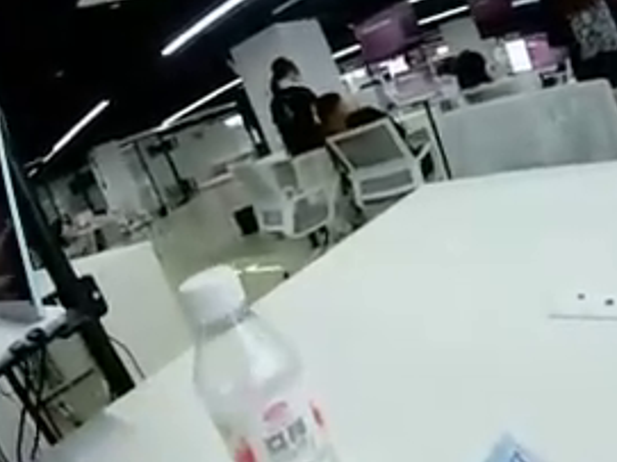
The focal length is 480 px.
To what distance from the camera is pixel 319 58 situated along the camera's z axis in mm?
5888

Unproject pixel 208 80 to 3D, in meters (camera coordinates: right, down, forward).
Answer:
(-1.133, -1.827, 5.464)

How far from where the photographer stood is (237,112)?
5.51 m

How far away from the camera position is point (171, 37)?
4.77 meters

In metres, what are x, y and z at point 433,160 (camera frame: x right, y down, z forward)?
(0.857, -0.497, 3.193)

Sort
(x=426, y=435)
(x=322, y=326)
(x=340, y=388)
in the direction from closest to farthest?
1. (x=426, y=435)
2. (x=340, y=388)
3. (x=322, y=326)

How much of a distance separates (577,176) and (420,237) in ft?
1.18

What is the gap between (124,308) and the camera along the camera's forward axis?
1889 mm

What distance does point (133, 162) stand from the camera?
16.653 feet

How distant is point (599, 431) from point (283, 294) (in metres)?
0.53

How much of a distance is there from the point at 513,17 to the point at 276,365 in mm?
3421

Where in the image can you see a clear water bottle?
(265, 410)

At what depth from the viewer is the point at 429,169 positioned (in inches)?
122.06

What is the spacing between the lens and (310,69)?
18.895 feet

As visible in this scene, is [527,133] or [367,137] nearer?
[527,133]

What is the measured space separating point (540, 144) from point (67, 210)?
4.89m

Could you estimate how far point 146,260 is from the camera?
6.500ft

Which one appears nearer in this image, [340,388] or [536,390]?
[536,390]
